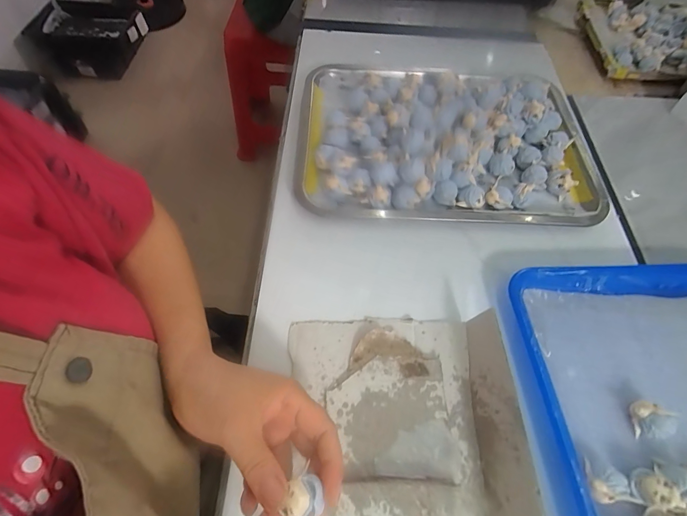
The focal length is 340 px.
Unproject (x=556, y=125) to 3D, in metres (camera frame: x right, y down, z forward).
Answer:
(0.273, -0.169, 0.434)

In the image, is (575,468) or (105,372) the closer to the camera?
(105,372)

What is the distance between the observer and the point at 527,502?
225mm

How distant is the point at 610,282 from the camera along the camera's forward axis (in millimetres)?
337

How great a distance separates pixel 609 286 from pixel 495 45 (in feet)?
1.470

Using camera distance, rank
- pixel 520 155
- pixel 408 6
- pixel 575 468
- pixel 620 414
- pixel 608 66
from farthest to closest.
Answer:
1. pixel 408 6
2. pixel 608 66
3. pixel 520 155
4. pixel 620 414
5. pixel 575 468

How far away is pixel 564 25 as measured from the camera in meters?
0.615

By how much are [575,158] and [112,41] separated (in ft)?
6.871

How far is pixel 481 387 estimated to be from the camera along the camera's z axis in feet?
0.924

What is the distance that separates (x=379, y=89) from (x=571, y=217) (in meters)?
0.290

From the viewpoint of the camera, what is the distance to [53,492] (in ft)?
0.567

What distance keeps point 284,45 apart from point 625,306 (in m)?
1.118

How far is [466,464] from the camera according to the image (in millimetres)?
268

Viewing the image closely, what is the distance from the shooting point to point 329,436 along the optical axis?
22.4 cm

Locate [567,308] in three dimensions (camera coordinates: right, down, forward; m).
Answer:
(0.216, 0.049, 0.329)

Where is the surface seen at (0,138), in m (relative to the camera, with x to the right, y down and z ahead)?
(-0.171, -0.059, 0.169)

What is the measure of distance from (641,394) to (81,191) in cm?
46.8

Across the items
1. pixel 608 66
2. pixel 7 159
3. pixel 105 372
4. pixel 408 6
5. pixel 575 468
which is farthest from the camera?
pixel 408 6

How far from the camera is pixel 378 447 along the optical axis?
10.64 inches

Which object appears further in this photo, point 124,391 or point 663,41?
point 663,41

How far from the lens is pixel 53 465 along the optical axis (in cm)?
17.5

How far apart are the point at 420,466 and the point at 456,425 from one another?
4.5 cm
